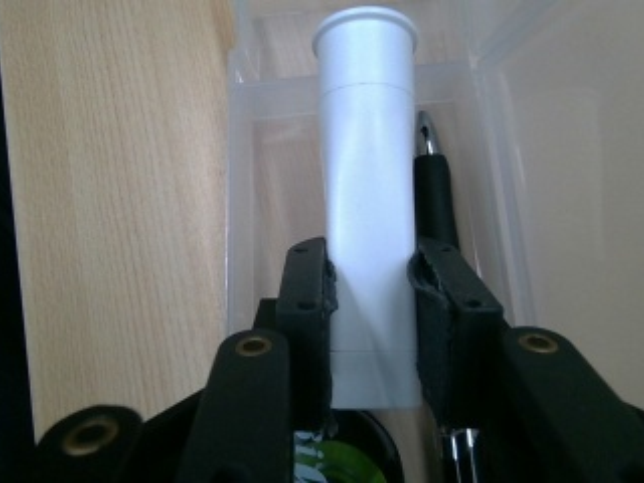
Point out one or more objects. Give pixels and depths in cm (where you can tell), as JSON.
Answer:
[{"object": "white cylindrical tube", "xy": [367, 172]}, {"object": "black pen", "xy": [431, 190], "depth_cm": 12.6}, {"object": "open clear plastic box", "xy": [244, 202]}]

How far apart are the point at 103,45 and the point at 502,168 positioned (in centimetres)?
14.7

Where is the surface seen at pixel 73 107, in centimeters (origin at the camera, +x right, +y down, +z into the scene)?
(-8.8, -4.8, 15.7)

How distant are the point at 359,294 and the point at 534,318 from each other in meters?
0.066

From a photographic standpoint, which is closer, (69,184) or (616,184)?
(616,184)

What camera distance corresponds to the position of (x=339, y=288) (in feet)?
0.285

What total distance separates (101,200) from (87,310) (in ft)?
0.120

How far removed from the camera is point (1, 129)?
252 millimetres

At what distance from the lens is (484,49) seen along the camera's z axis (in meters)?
0.144

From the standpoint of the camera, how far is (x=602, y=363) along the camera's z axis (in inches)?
4.63

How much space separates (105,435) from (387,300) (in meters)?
0.051

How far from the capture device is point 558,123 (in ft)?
0.444

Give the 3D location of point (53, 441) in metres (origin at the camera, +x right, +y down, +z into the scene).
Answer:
(-0.033, 0.025, 0.055)

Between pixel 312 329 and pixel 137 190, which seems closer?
pixel 312 329

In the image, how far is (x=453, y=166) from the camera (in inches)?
5.35

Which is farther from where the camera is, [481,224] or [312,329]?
[481,224]

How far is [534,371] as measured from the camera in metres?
0.061

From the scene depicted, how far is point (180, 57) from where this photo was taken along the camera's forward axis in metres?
0.157
